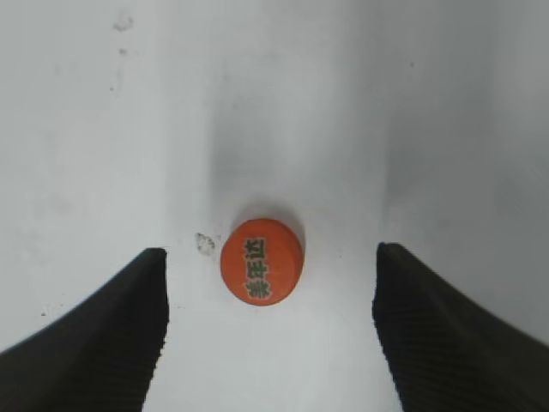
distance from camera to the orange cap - 14.2cm
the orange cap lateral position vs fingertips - 0.3cm left
